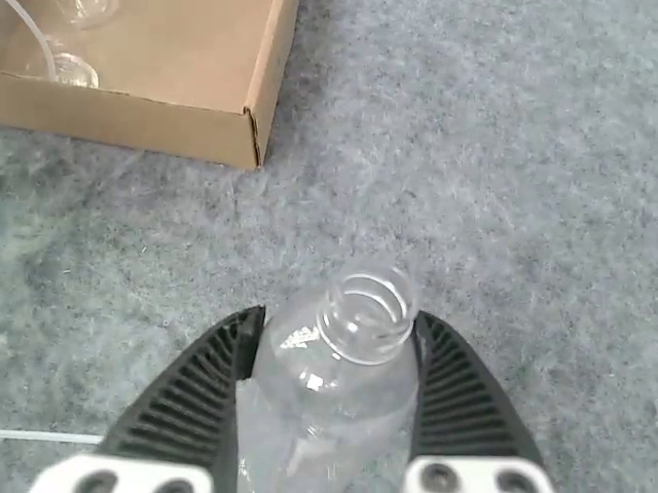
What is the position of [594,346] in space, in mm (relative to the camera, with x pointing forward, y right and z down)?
(220, 127, 48)

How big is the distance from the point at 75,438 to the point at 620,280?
25.8cm

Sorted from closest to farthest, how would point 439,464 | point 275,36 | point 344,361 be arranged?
point 439,464, point 344,361, point 275,36

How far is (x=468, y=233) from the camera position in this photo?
0.229 meters

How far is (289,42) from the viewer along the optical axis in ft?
0.778

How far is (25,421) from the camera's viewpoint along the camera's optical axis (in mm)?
191

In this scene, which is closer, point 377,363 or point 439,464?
point 439,464

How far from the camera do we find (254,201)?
0.224 meters

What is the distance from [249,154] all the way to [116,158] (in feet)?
0.222

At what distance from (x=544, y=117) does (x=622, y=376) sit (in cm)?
13.6

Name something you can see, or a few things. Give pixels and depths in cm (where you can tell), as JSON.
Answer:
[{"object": "cardboard box", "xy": [207, 103]}, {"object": "grey tabletop", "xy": [494, 154], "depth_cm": 24.3}, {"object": "uncapped bottle", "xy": [344, 359], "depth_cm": 12.6}]

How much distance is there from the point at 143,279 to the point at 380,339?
0.129m

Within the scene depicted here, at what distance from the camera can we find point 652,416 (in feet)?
0.701

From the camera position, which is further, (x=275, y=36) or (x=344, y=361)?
(x=275, y=36)

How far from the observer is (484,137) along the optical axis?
0.246 meters

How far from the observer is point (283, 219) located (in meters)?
0.223

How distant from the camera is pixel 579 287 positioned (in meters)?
0.227

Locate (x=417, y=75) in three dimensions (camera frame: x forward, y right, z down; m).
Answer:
(0.253, 0.051, -0.092)
